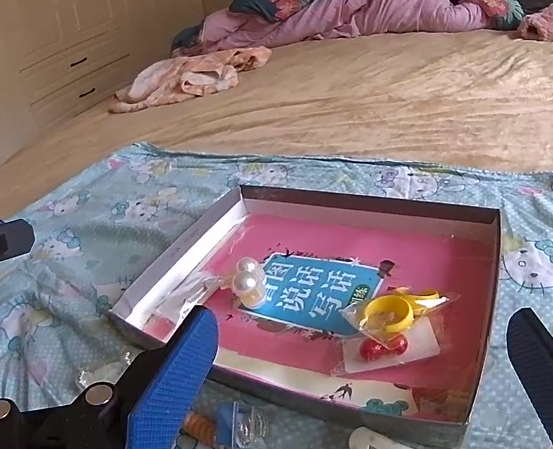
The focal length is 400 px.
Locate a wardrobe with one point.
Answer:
(9, 8)

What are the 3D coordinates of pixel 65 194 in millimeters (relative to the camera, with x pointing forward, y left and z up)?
(690, 413, 52)

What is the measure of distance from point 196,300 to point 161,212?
212 mm

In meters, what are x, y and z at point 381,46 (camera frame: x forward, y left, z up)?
(1.172, -0.323, 0.580)

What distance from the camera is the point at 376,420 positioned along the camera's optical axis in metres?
0.211

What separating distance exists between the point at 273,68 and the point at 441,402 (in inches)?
44.39

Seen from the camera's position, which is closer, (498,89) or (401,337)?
(401,337)

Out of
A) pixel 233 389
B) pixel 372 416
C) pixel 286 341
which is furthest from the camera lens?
pixel 286 341

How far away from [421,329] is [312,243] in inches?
6.42

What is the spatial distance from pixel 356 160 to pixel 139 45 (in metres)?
2.439

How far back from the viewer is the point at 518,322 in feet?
0.304

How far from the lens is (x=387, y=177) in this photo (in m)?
0.487

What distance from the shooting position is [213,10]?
2.732 meters

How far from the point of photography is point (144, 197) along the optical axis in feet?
1.927

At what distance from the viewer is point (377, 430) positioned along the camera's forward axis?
220 millimetres

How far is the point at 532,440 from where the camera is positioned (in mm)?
184

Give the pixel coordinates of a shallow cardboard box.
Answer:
(486,299)

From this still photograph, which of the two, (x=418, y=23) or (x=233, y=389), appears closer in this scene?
(x=233, y=389)

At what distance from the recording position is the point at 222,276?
39.4cm
